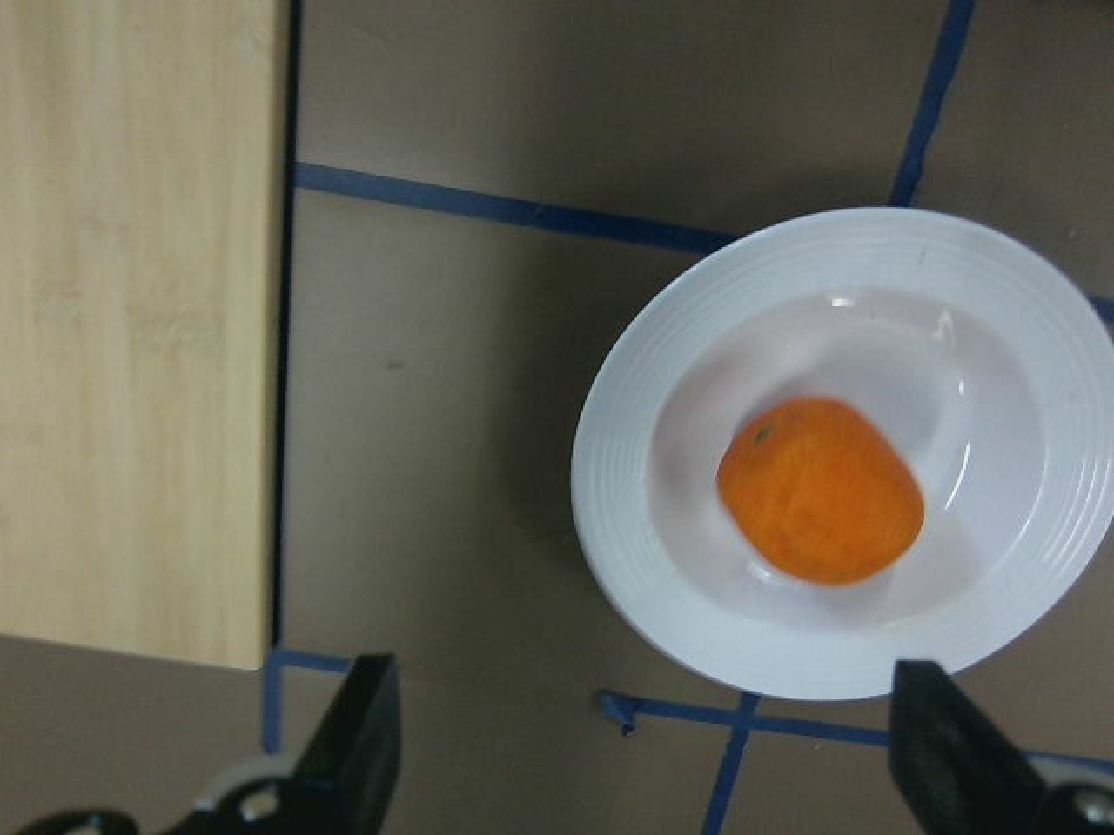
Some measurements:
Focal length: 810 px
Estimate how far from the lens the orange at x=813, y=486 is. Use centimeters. 29.3 cm.
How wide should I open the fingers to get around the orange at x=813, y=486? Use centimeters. 6.5 cm.
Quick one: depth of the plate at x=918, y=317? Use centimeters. 31.2 cm.
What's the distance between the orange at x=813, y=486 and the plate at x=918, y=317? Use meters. 0.081 m.
